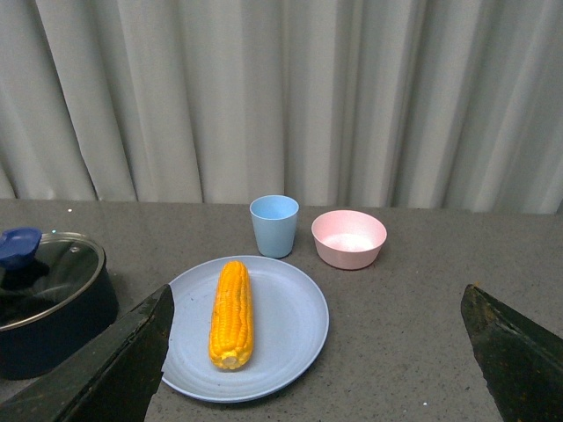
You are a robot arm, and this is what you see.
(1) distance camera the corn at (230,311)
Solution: 0.406m.
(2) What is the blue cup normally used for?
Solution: Holding drinks
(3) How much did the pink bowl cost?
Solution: Can't tell from the photo
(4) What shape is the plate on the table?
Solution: The plate is round.
